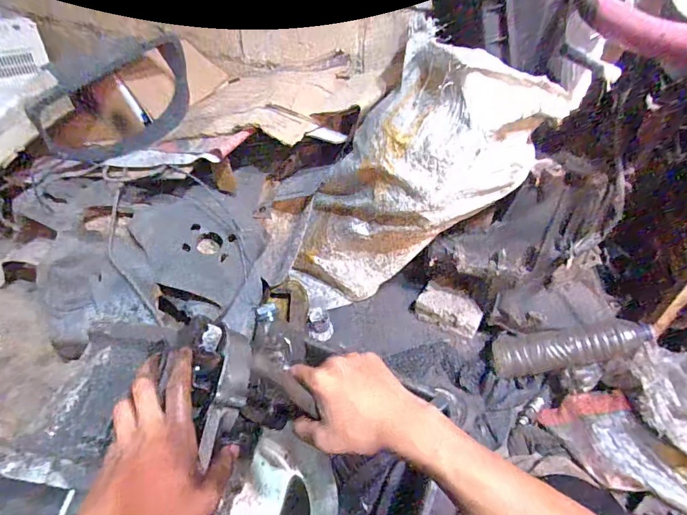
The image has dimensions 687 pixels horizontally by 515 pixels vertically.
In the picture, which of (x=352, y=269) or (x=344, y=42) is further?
(x=344, y=42)

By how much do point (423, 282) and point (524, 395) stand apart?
358mm

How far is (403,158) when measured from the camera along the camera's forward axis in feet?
2.375

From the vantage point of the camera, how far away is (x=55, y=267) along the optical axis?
892 millimetres

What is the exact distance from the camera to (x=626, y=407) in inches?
30.22

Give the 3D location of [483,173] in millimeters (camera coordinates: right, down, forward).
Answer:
(255, -152, 743)

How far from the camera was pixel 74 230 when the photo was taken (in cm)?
88.9

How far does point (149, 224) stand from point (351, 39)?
27.86 inches

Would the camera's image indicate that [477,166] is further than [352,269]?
No

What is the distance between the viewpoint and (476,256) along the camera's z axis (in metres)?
0.941

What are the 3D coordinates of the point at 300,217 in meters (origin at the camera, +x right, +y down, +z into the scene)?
(-0.108, -0.100, 1.040)

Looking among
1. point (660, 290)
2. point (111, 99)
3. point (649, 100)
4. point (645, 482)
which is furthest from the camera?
point (111, 99)

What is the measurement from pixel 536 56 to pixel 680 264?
483 mm

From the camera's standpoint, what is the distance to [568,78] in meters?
0.730

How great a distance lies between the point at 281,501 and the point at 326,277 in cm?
60.6

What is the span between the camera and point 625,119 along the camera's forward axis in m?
0.679

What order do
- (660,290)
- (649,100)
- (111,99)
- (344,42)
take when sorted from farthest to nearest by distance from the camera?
(344,42) → (111,99) → (660,290) → (649,100)

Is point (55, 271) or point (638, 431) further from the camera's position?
point (55, 271)

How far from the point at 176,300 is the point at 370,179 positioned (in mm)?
474

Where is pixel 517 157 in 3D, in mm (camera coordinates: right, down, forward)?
(332, -190, 776)

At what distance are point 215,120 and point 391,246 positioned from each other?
49.4 centimetres

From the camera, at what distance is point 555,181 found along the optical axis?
0.814m

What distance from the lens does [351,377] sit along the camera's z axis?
1.153 feet
